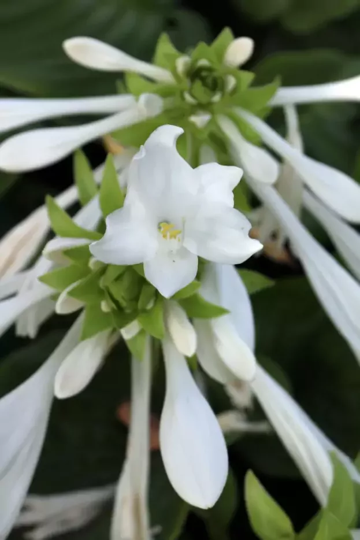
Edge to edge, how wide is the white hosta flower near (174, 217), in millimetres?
roughly 57 millimetres

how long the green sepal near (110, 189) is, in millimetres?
roughly 25 millimetres

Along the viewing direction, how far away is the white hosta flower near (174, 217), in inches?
roughly 12.9 inches

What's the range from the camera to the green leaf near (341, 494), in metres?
roughly 0.372 metres

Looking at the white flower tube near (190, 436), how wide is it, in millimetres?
roughly 25 millimetres

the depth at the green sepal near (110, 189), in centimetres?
roughly 36.3 centimetres

